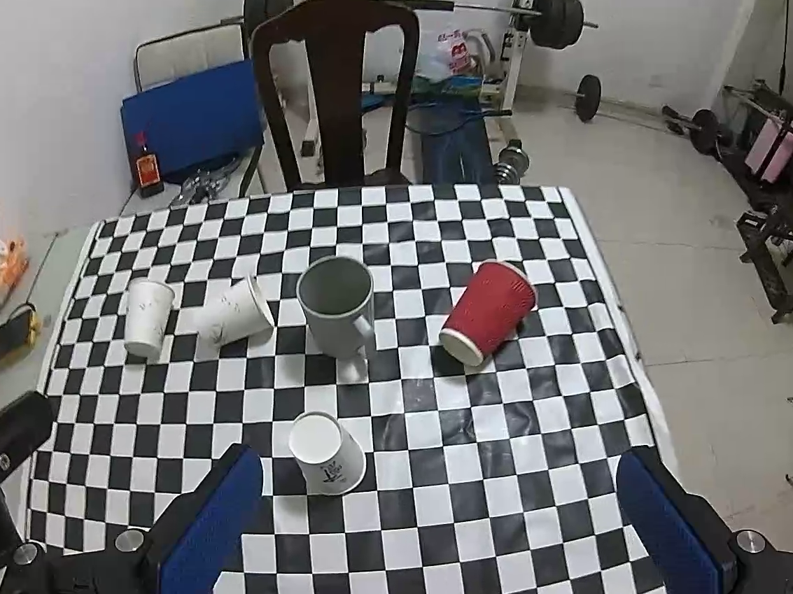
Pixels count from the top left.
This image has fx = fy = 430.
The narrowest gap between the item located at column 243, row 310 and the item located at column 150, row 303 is 64 mm.
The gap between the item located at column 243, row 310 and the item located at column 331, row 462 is 156 mm.
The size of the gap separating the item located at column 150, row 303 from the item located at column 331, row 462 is 250 mm.
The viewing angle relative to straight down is 36°.
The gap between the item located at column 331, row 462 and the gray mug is 94 mm.
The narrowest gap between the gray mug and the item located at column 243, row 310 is 48 mm.
